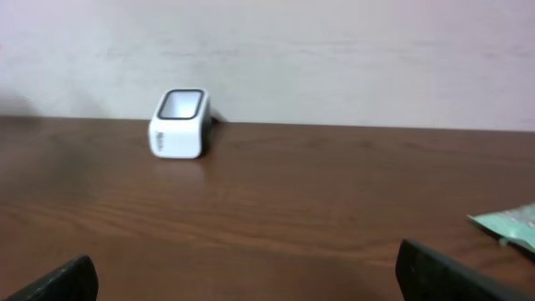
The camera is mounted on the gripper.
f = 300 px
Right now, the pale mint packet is 36.2 centimeters from the gripper tips.
